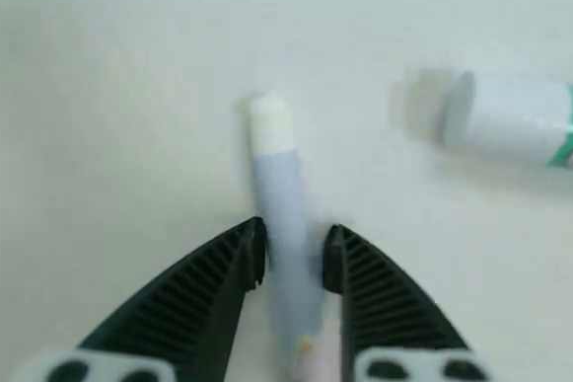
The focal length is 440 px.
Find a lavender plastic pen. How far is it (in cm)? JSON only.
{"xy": [295, 278], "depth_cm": 13.6}
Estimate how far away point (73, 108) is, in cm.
13.8
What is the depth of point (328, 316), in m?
0.14
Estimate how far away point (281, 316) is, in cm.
13.9
